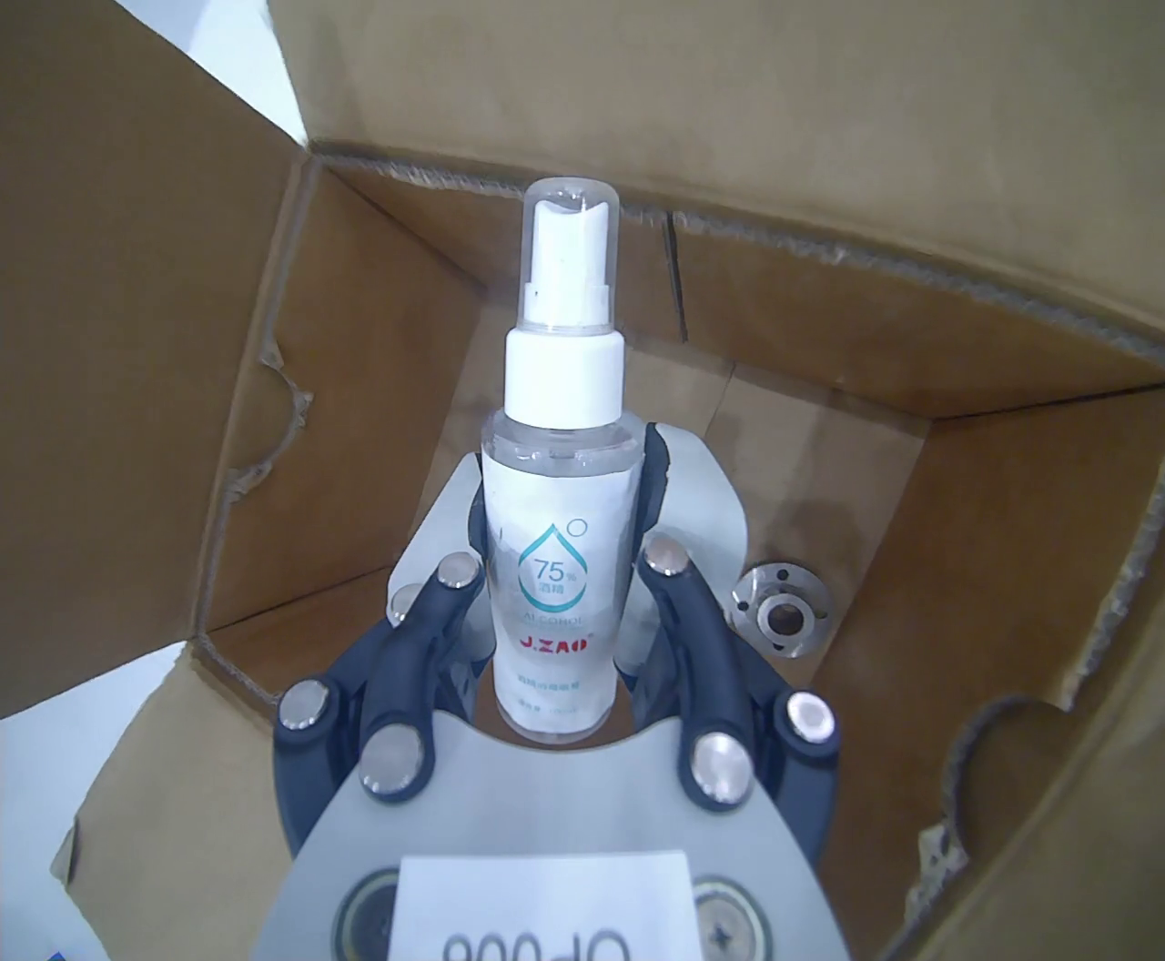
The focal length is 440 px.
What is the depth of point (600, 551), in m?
0.104
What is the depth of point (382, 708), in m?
0.063
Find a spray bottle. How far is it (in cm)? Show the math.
Position in the image: (560, 451)
Edges: (482, 457), (640, 464)
Size in pixels = √((640 − 482)² + (464 − 457)²) = 158 px
True size ≈ 3.7 cm
Distance from the camera = focal length × true size ÷ size in pixels = 440 × 3.7 ÷ 158 = 10.3 cm
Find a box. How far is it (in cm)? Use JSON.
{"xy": [892, 278], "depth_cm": 12.4}
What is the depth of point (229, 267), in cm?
14.3
